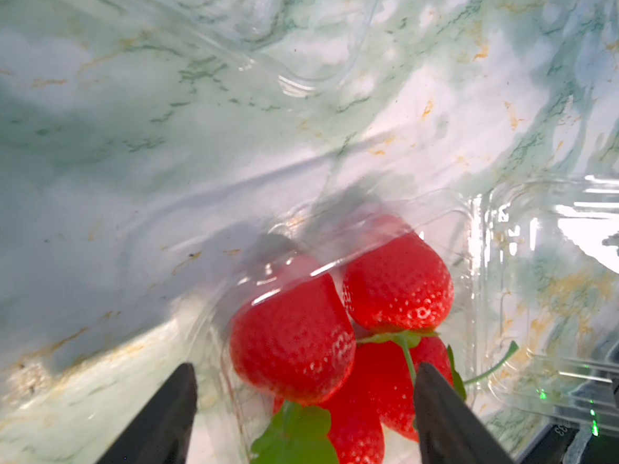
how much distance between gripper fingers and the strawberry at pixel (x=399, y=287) 5.0 cm
